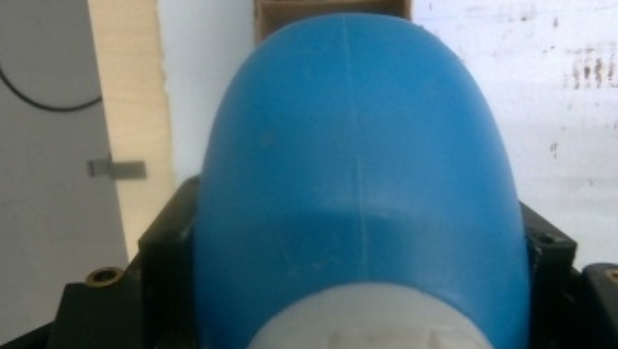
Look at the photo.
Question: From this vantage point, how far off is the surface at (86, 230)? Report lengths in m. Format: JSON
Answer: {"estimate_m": 1.180}

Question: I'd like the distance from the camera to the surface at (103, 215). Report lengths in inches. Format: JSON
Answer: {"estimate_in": 46.1}

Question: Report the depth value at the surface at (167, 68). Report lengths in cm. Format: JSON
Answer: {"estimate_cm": 43.5}

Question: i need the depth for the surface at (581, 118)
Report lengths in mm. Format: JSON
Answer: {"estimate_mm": 432}

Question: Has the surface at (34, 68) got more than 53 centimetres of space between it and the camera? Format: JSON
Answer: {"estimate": true}

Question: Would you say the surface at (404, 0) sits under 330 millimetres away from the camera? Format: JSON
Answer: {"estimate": true}

